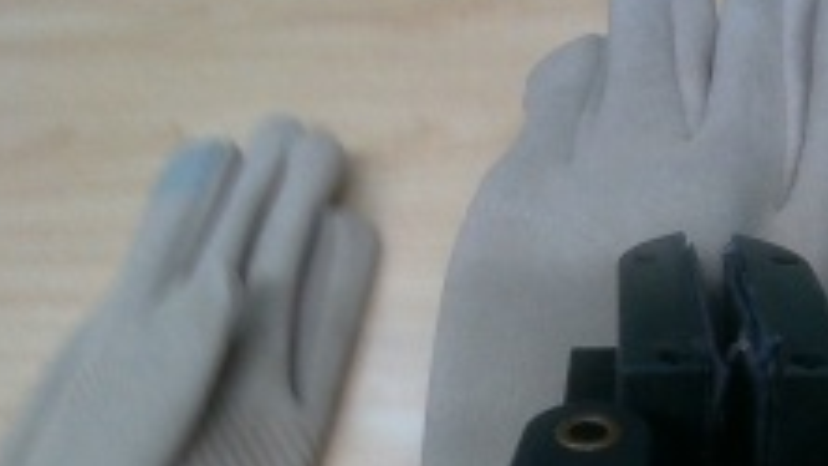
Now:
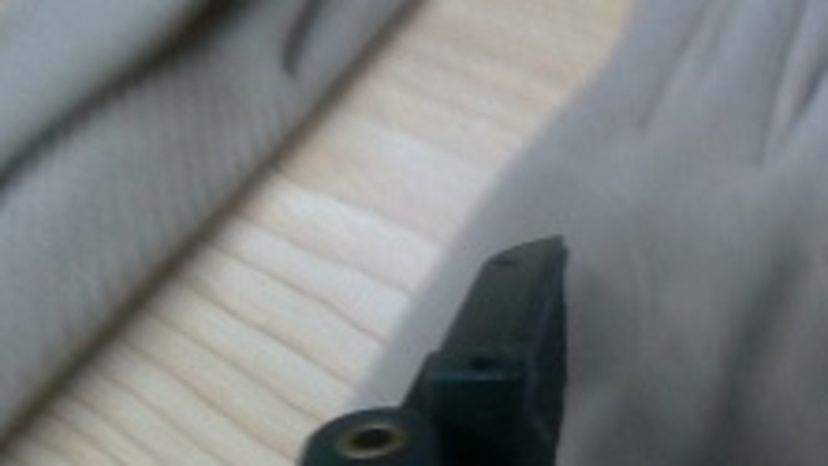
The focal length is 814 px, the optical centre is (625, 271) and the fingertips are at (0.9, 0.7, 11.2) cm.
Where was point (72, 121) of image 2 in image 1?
out of view
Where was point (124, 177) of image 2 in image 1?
out of view
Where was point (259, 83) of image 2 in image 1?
[279, 419]
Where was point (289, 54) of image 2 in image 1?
[292, 384]
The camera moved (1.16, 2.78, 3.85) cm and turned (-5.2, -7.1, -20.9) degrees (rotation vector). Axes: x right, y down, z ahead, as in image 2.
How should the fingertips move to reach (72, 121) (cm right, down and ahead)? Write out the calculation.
In image 1: out of view, so can't triangulate
Depth: about 14.3 cm
Right of the camera = (x - centre x) * depth / focal length = (72 - 625) * 14.3 / 814 = -9.7 cm
Down from the camera = (y - centre y) * depth / focal length = (121 - 271) * 14.3 / 814 = -2.6 cm
From the fingertips = (right, down, depth) - fingertips = (-9.7, -2.6, 14.3) - (0.9, 0.7, 11.2) = (-10.6, -3.3, 3.1) cm
Between the fingers? no
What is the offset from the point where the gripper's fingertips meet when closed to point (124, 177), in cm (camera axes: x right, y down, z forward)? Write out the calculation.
In image 1: out of view, so can't triangulate
Depth: about 14.7 cm
Right of the camera = (x - centre x) * depth / focal length = (124 - 625) * 14.7 / 814 = -9.0 cm
Down from the camera = (y - centre y) * depth / focal length = (177 - 271) * 14.7 / 814 = -1.7 cm
From the fingertips = (right, down, depth) - fingertips = (-9.0, -1.7, 14.7) - (0.9, 0.7, 11.2) = (-9.9, -2.4, 3.5) cm
Between the fingers? no
